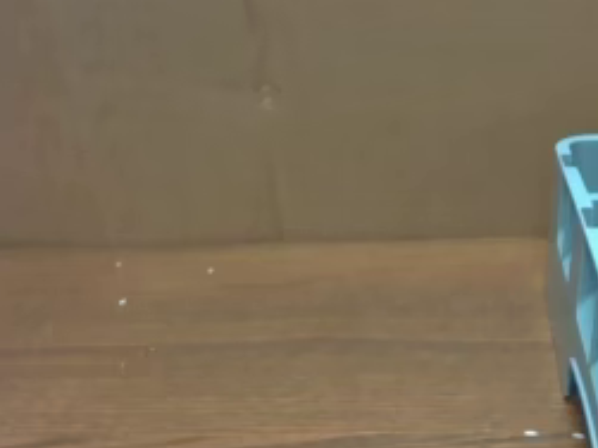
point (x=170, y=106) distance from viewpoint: 641 millimetres
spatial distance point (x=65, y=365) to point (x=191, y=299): 101 millimetres
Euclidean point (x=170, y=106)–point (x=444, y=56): 217 millimetres
